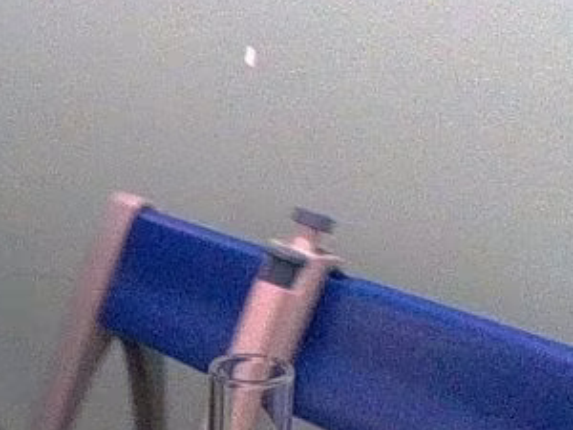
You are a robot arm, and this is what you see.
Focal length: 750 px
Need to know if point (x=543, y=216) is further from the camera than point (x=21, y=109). no
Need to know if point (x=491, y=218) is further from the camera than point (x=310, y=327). yes
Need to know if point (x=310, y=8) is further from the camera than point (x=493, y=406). yes
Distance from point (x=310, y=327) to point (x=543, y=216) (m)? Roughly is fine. 0.15
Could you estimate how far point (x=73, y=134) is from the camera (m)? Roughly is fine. 0.59
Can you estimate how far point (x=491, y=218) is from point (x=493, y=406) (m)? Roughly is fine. 0.14
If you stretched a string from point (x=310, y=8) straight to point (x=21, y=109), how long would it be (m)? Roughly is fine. 0.28
